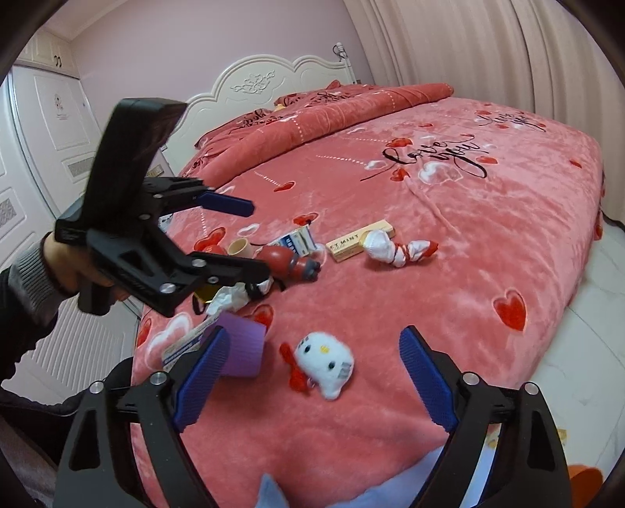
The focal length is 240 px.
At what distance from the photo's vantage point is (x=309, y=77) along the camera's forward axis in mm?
1683

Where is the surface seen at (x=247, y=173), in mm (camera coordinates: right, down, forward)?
(-243, -343, 841)

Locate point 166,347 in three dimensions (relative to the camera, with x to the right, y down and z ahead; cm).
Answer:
(-21.1, 12.0, 29.2)

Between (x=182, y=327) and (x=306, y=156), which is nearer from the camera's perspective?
(x=182, y=327)

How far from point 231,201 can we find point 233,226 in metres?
0.313

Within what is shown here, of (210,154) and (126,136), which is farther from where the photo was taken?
(210,154)

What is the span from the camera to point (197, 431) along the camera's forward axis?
7.31 inches

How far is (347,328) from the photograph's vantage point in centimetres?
23.5

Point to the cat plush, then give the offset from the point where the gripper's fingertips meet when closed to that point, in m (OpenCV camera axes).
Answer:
(326,361), offset (0.011, 0.044, 0.062)

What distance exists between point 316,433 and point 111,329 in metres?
1.150

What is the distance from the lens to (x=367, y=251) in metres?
0.267

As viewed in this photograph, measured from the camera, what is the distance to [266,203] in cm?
55.6

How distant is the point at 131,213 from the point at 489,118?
42.94 inches

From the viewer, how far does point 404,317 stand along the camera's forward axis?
22.4cm

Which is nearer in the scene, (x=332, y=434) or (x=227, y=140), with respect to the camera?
(x=332, y=434)

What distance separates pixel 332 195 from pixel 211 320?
32.5 centimetres

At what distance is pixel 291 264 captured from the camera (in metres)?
0.298

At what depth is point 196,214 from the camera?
0.693 meters
